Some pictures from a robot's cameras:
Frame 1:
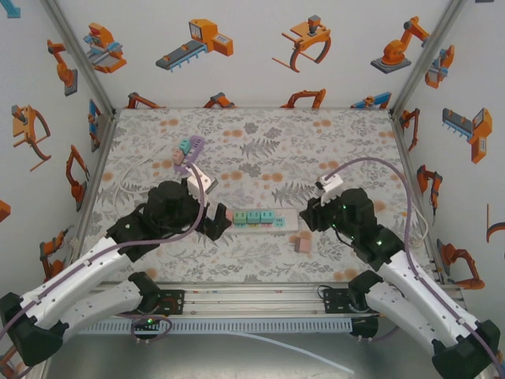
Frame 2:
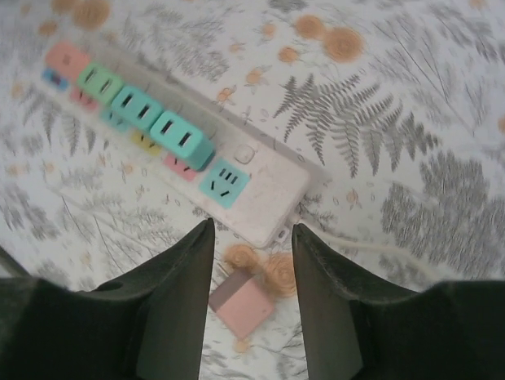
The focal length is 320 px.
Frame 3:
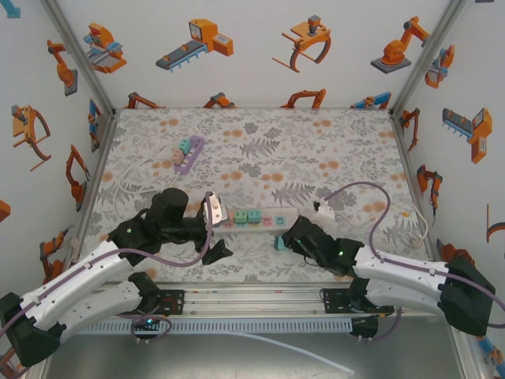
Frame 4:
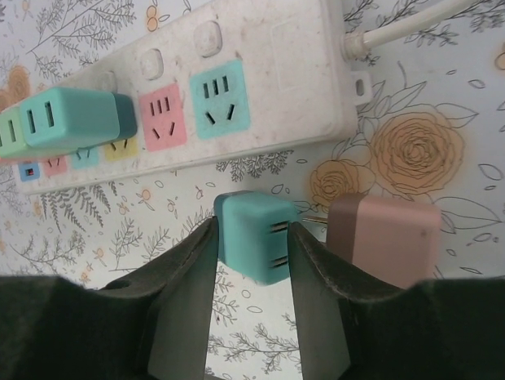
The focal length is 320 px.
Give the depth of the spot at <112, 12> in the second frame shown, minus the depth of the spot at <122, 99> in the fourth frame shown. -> 18.3 cm
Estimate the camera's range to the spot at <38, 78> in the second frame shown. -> 32.7 cm
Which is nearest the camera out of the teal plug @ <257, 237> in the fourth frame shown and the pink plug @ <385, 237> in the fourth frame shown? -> the pink plug
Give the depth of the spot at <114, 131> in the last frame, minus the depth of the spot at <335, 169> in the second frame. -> -11.9 cm
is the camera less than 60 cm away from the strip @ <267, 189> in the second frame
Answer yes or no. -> yes
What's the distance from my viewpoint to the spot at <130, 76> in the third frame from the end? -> 31.3 cm
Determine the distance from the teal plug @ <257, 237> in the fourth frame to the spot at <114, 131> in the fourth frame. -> 10.2 cm
